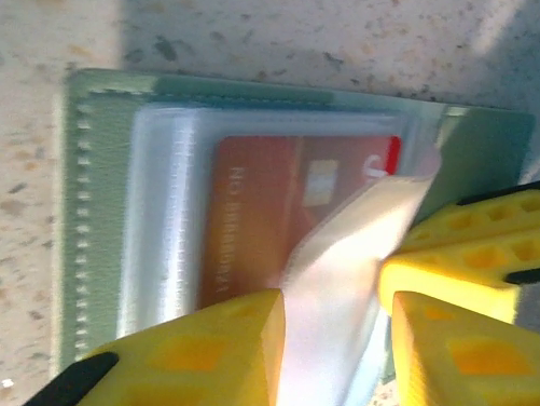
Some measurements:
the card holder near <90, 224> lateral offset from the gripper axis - left by 1.9 in
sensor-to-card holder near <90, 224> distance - 3.1 in
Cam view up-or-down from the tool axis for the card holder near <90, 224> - up
